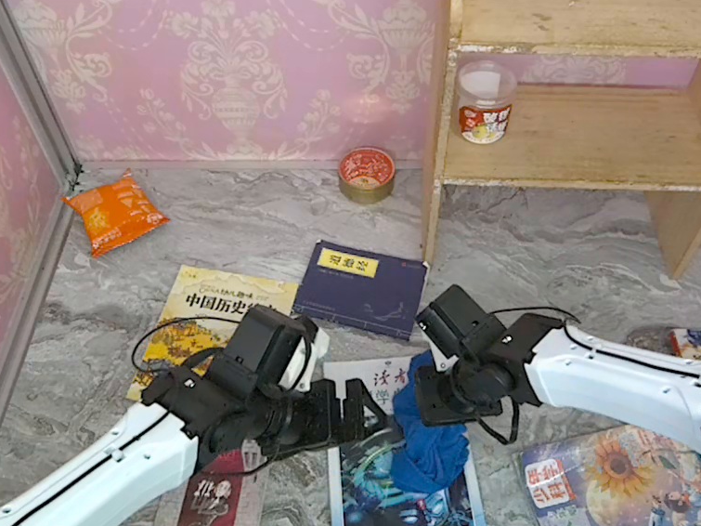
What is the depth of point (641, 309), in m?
1.043
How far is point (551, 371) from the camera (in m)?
0.612
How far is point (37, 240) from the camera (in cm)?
118.8
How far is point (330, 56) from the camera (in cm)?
109.8
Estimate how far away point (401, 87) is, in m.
1.146
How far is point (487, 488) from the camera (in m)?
0.866
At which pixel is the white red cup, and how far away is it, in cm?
(486, 90), 94.5 cm
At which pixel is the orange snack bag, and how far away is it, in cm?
(115, 214), 111.7 cm
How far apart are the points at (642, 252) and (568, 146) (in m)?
0.267
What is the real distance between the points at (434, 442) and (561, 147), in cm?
44.1
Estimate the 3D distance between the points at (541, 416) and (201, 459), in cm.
51.2
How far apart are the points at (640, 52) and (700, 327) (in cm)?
44.8
